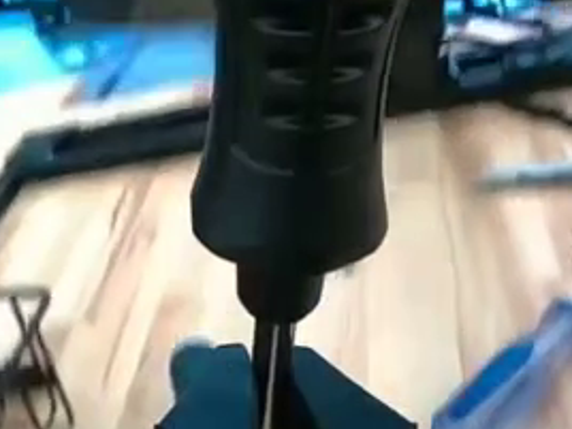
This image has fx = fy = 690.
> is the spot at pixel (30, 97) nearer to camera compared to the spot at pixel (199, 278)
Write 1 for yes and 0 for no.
0
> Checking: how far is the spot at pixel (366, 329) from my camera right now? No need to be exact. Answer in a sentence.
It's roughly 378 millimeters from the lens.
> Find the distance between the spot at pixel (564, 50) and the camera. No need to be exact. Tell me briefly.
Close to 557 millimeters.
